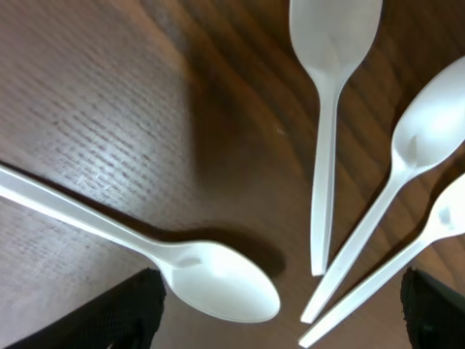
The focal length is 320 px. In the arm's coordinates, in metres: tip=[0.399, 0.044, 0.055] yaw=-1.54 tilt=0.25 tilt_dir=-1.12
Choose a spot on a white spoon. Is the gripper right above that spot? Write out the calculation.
White spoon: at (333, 24)
Where the gripper would land: (247, 198)
Offset right in the picture ~ 0.037 m
Offset up in the picture ~ 0.078 m
Picture right, in the arm's axes = (cos(yaw), sin(yaw)) = (cos(-1.54), sin(-1.54)) = (0.031, -1.000)
Picture up, in the arm's axes = (-sin(yaw), cos(yaw)) = (1.000, 0.031)
Move = offset right * picture right + offset up * picture up = 0.037 * (0.031, -1.000) + 0.078 * (1.000, 0.031) = (0.079, -0.035) m
Goal = tip + move = (0.399, 0.044) + (0.079, -0.035) = (0.478, 0.009) m
Distance to move = sqrt(0.079**2 + (-0.035)**2) = 0.086 m
Lined up (within 0.02 m)? 0.086 >= 0.02, so no
